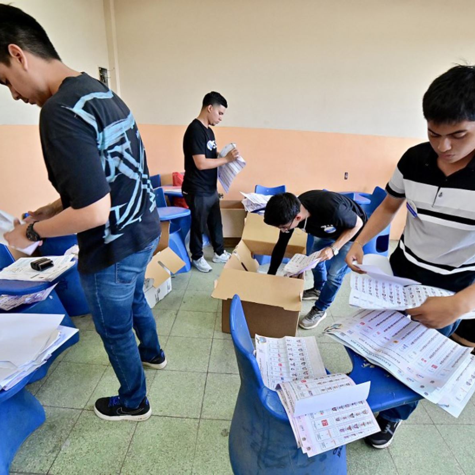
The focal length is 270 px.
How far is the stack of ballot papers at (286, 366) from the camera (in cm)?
99.7
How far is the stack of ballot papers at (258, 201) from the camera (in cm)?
263.9
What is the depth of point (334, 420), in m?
0.671
